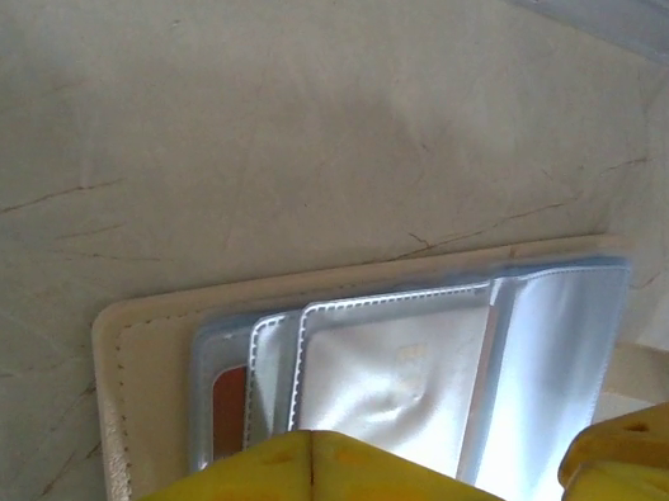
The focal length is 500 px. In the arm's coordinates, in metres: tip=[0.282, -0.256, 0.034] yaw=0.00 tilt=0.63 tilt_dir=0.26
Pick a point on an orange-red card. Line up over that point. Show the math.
Orange-red card: pixel (229, 402)
Going straight down, the gripper lands at: (272, 422)
Offset right in the image ≈ -0.011 m
Offset up in the image ≈ 0.011 m
Image right, in the arm's axes = (cos(yaw), sin(yaw)) = (cos(0.00), sin(0.00)) = (1.000, 0.000)
Image up, in the arm's axes = (-sin(yaw), cos(yaw)) = (0.000, 1.000)
Move = offset right × image right + offset up × image up = -0.011 × (1.000, 0.000) + 0.011 × (0.000, 1.000) = (-0.011, 0.011) m
Target = tip + move = (0.282, -0.256) + (-0.011, 0.011) = (0.271, -0.245) m
Distance to move = √((-0.011)² + 0.011²) = 0.016 m
Lined up already (within 0.02 m)? 0.016 < 0.02, so yes
